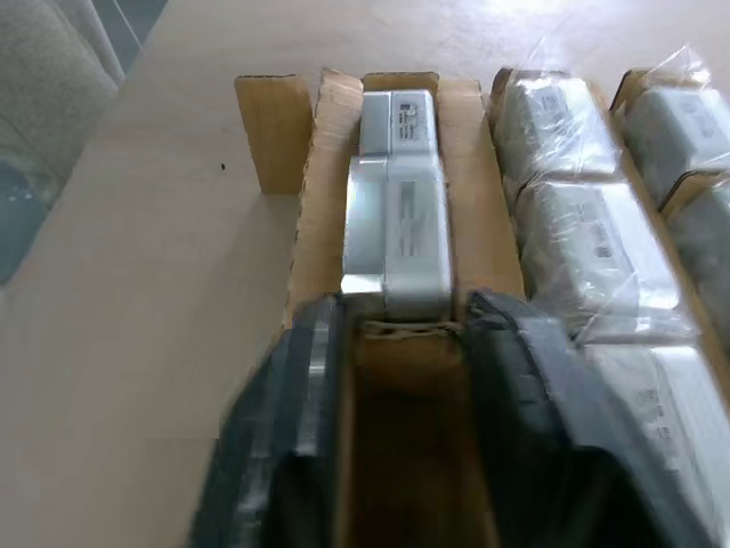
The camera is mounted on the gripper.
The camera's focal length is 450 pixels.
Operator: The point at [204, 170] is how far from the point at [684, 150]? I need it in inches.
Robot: about 6.9 inches
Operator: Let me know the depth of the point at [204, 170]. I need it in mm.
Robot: about 196 millimeters
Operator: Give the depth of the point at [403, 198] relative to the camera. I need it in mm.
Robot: about 113 millimeters
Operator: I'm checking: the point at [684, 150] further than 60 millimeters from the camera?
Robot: yep
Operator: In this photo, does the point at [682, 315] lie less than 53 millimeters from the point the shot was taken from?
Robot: nope
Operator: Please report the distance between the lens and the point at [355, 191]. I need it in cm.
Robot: about 11.5 centimeters
